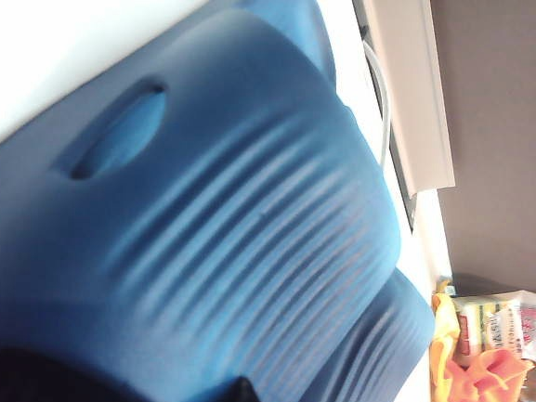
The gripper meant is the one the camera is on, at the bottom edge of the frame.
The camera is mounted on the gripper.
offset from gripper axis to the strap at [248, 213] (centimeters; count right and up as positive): [1, 3]
